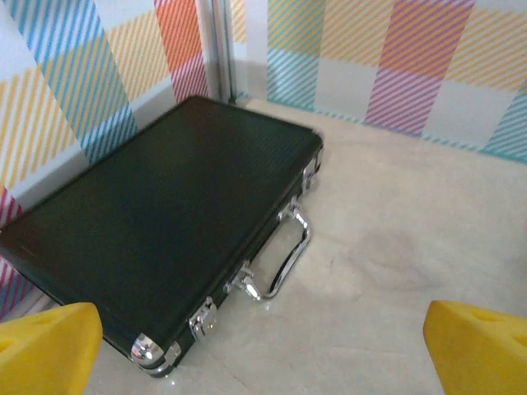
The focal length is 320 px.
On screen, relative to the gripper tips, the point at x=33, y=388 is lower.
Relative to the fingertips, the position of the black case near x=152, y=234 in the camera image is higher.
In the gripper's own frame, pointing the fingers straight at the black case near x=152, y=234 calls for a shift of 9.3 cm left and 7.9 cm down.
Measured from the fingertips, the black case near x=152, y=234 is 21.0 cm away.
